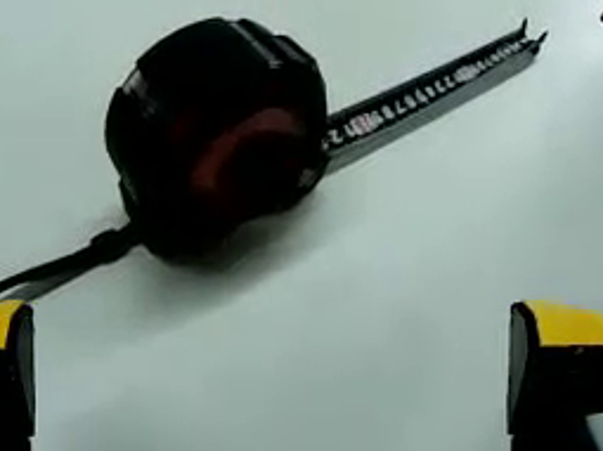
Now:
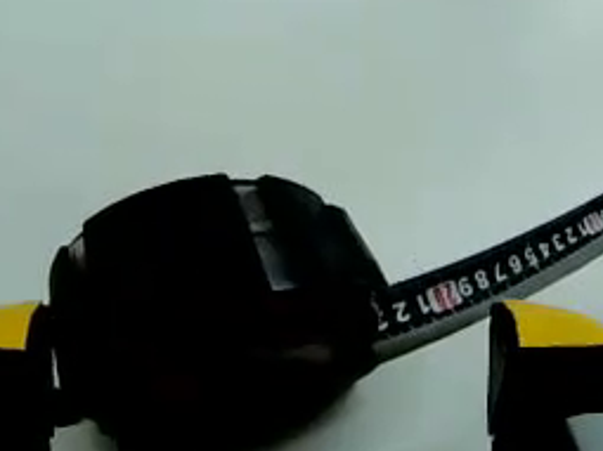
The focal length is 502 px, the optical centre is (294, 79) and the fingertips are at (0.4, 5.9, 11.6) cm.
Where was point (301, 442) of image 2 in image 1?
[283, 238]
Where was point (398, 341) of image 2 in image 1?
[336, 159]
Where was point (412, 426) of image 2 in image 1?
[361, 227]
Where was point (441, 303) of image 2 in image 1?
[361, 129]
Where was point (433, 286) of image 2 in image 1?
[354, 118]
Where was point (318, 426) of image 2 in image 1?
[288, 219]
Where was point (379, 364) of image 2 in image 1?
[326, 177]
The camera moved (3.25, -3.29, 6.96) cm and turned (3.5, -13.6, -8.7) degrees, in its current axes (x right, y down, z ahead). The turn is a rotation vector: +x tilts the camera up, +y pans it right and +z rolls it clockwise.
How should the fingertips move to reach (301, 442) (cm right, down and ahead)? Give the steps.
Same point in image 1: (283, 238)
Lens distortion: too large to triangulate
Estimated depth ≈ 13.0 cm
Right of the camera ≈ 0.2 cm
Down from the camera ≈ 11.7 cm
From the fingertips = (right, down, depth) - fingertips = (0.2, 11.7, 13.0) - (0.4, 5.9, 11.6) = (-0.2, 5.8, 1.4) cm
Would the fingertips close on that exact spot? no
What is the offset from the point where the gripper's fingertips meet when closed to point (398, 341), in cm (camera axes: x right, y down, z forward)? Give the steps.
Same point in image 1: (336, 159)
Lens distortion: too large to triangulate
Estimated depth ≈ 16.2 cm
Right of the camera ≈ 3.8 cm
Down from the camera ≈ 9.5 cm
From the fingertips = (right, down, depth) - fingertips = (3.8, 9.5, 16.2) - (0.4, 5.9, 11.6) = (3.4, 3.6, 4.6) cm
Would the fingertips close on that exact spot? no
